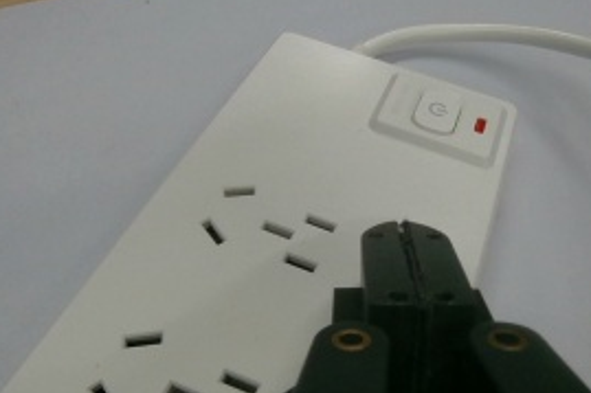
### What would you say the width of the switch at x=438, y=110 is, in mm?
~13 mm

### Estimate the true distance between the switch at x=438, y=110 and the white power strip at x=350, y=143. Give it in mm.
~30 mm

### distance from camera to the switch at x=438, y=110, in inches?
~5.7 in

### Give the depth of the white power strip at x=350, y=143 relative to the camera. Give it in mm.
~138 mm

